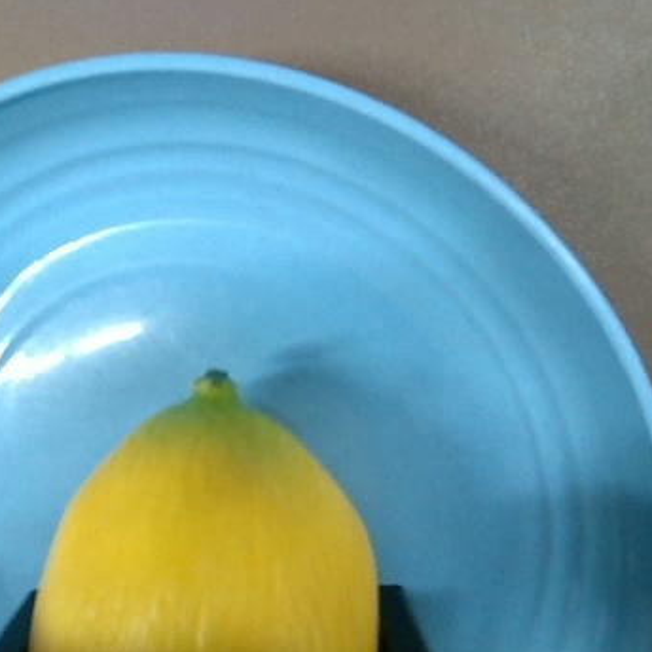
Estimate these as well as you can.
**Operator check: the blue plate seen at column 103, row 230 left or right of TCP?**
Left

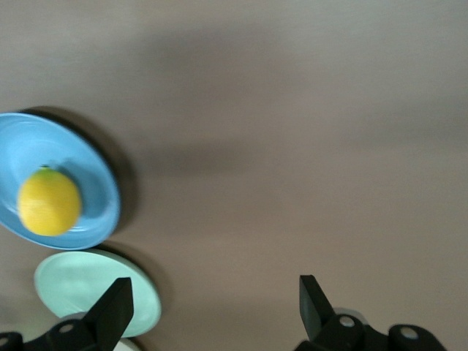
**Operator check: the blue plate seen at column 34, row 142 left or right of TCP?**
Left

